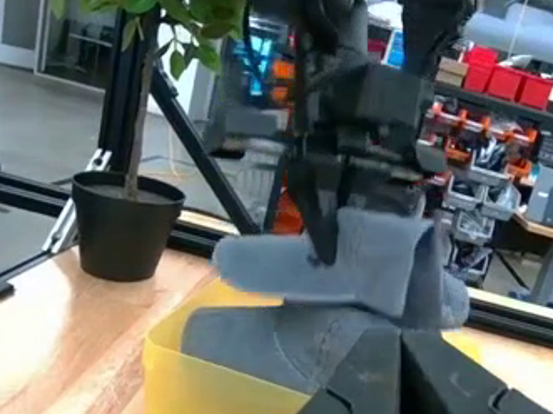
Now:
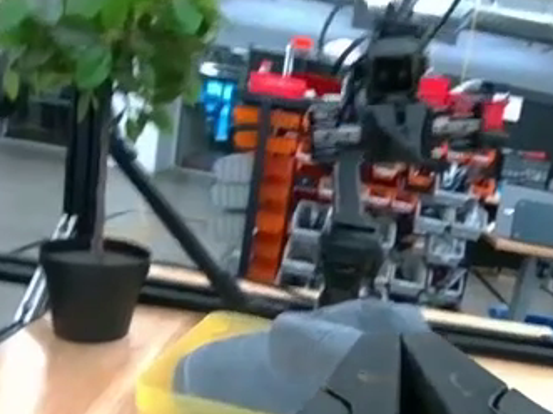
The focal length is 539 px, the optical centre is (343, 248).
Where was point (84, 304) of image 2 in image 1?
[113, 240]
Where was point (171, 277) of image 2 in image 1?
[200, 224]
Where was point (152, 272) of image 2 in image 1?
[183, 217]
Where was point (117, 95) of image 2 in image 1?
[164, 27]
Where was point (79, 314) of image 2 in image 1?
[107, 250]
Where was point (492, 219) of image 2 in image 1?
[524, 201]
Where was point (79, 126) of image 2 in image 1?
[122, 53]
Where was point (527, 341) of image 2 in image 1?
out of view
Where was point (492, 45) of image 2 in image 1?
[543, 22]
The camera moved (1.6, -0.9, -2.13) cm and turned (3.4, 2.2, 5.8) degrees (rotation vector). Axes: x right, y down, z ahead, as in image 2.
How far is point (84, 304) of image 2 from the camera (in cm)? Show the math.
In image 1: (113, 240)
Lens distortion: small
Without the rotation = (113, 240) rotated by (-3.4, -2.2, -5.8) degrees = (90, 297)
Parallax in y = 297 - 304 = -7 px, too small to triangulate
Estimated depth ~ 56.1 cm
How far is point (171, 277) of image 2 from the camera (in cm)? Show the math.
In image 1: (200, 224)
Lens distortion: small
Without the rotation = (200, 224) rotated by (-3.4, -2.2, -5.8) degrees = (178, 272)
Parallax in x = 178 - 171 = 7 px, too small to triangulate
Estimated depth ~ 76.2 cm
